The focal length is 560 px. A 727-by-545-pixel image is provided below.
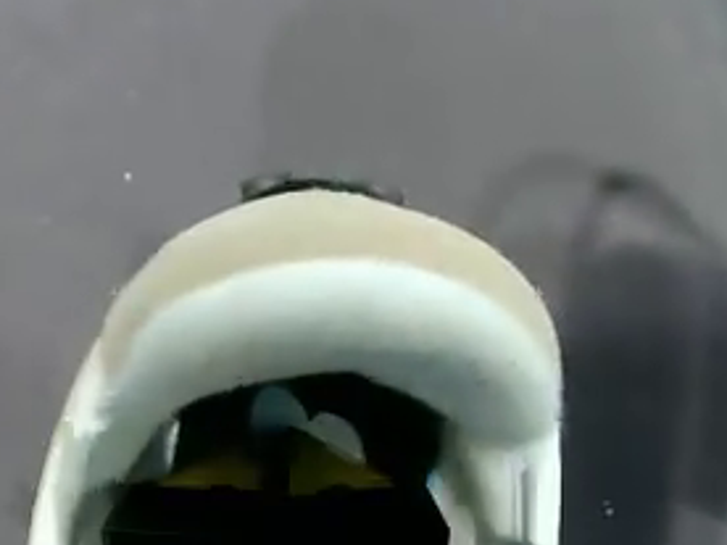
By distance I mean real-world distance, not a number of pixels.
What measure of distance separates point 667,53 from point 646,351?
0.446 ft

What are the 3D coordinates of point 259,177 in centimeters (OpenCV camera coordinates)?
(-3.2, -2.9, 16.6)

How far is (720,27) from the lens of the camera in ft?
0.76

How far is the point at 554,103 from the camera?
19.4 centimetres

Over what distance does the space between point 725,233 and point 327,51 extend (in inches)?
7.20

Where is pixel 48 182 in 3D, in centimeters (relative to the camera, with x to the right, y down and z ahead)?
(-9.7, -2.7, 15.1)

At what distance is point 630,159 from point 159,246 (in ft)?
0.58

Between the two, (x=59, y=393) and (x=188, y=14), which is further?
(x=188, y=14)

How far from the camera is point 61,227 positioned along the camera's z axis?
15.0 cm

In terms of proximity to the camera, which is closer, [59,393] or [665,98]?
[59,393]

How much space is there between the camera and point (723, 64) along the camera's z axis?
22.6 centimetres

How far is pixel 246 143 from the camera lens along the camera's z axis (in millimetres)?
167

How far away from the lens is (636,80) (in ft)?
0.68

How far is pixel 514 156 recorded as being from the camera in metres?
0.19

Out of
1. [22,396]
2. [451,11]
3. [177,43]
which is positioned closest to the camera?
[22,396]

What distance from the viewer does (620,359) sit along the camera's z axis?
0.599 ft

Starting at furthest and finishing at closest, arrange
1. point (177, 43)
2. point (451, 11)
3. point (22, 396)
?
point (451, 11) > point (177, 43) > point (22, 396)

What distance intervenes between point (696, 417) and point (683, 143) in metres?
0.11

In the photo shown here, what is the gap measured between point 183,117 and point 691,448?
8.81 inches

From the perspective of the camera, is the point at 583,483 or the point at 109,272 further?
the point at 583,483

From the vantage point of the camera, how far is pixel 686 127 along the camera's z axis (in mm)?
209

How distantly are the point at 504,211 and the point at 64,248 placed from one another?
0.463ft

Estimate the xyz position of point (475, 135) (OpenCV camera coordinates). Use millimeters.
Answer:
(39, -46, 184)
